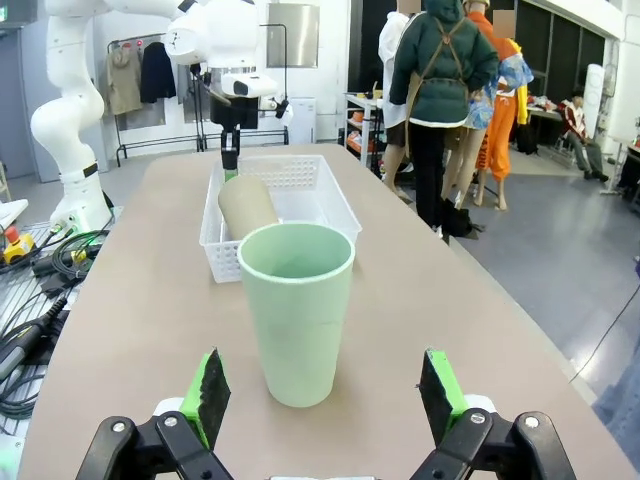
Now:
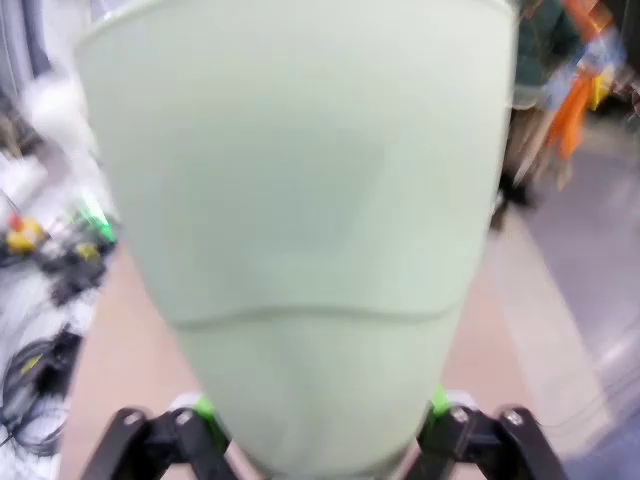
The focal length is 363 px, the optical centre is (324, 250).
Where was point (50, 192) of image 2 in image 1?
[38, 226]
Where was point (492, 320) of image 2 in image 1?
[428, 233]
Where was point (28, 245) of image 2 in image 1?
[24, 254]
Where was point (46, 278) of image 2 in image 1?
[41, 278]
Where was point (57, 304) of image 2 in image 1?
[51, 296]
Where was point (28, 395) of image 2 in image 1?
[21, 356]
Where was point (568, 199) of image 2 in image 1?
[512, 224]
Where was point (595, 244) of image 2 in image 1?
[544, 255]
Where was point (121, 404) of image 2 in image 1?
[121, 308]
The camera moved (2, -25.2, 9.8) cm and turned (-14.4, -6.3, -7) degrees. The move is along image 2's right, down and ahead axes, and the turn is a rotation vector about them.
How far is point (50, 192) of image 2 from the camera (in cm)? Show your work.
Same point in image 1: (38, 226)
Lens distortion: too large to triangulate
Depth by eye ≈ 86.3 cm
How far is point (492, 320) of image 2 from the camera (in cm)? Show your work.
Same point in image 1: (428, 233)
Lens distortion: too large to triangulate
Depth by eye ≈ 47.1 cm
